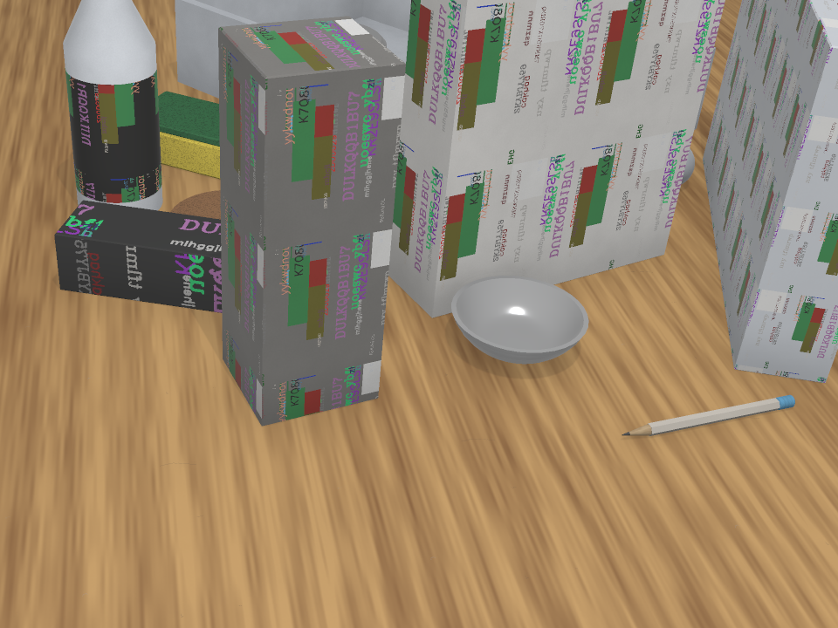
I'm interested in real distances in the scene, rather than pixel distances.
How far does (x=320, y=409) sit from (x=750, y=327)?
26.3cm

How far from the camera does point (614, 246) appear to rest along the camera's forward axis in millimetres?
776

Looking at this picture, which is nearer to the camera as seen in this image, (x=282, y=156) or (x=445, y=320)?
(x=282, y=156)

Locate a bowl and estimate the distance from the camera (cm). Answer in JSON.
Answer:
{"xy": [518, 318], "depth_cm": 71.8}

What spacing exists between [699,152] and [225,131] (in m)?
0.52

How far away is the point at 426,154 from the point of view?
676 mm

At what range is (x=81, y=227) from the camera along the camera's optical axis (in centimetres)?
69.5

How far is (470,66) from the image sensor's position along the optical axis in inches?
24.70

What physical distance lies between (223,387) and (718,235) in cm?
38.7

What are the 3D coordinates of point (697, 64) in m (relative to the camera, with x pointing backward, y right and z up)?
(-0.724, 0.179, 0.160)

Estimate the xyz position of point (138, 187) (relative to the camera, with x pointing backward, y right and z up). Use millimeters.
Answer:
(-775, -192, 87)

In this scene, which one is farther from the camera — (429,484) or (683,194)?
(683,194)

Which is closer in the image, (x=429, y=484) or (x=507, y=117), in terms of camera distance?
(x=429, y=484)

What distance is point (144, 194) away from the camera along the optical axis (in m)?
0.78

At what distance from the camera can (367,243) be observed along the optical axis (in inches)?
22.85

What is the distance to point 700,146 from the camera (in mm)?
973

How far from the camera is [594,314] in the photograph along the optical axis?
2.421 ft

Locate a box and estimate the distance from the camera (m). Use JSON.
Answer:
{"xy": [306, 210], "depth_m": 0.552}

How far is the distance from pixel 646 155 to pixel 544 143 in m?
0.09
